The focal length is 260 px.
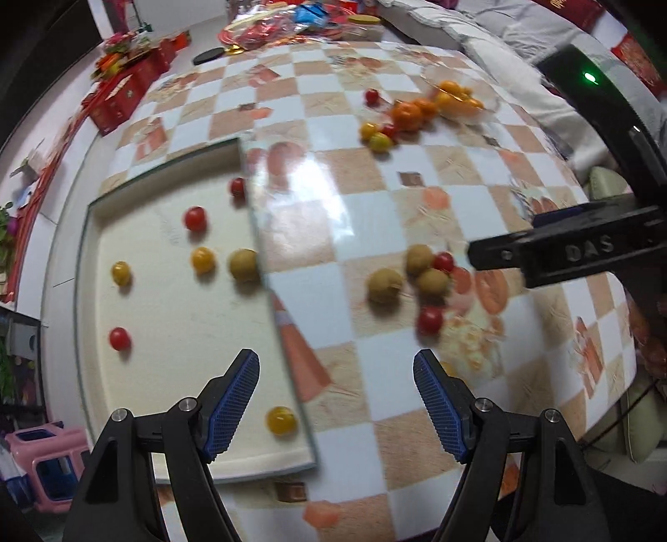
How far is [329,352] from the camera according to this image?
191mm

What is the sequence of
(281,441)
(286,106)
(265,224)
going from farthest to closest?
(286,106)
(265,224)
(281,441)

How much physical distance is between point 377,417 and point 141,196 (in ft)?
1.077

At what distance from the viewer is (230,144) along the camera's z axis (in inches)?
8.51

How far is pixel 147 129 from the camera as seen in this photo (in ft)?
0.883

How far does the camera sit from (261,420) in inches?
6.71

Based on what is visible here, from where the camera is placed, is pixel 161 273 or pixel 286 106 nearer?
pixel 161 273

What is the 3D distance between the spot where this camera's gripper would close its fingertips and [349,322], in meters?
0.069

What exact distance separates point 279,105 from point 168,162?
6.66 inches

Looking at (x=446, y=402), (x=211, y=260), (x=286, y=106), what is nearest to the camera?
(x=446, y=402)

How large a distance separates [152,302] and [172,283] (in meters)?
0.028

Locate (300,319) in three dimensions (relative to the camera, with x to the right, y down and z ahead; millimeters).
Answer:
(-28, 27, 198)

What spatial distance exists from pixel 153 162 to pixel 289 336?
0.293m

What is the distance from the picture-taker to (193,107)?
0.939 feet

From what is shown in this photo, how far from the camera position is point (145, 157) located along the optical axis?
25.0 centimetres

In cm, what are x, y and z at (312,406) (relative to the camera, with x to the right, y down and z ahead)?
(-1.8, 9.2, 17.9)

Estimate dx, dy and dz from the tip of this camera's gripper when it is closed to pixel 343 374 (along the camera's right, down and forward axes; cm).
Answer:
(0.6, 3.3, 5.6)

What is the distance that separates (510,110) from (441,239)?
36.3cm

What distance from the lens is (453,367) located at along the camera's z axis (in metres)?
0.189

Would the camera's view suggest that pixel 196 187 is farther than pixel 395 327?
Yes

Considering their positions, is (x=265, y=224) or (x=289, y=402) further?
(x=265, y=224)

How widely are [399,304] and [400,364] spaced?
0.156 feet

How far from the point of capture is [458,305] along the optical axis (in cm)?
20.5

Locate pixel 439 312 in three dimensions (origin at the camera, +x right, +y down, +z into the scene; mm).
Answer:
(79, 21, 186)

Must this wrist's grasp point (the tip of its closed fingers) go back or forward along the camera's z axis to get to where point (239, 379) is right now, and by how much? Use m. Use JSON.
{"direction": "back", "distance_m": 0.039}

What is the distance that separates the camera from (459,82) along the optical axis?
28.5 cm

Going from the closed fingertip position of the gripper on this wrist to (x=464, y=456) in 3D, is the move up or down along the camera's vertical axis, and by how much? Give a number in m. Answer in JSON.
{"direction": "down", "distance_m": 0.017}
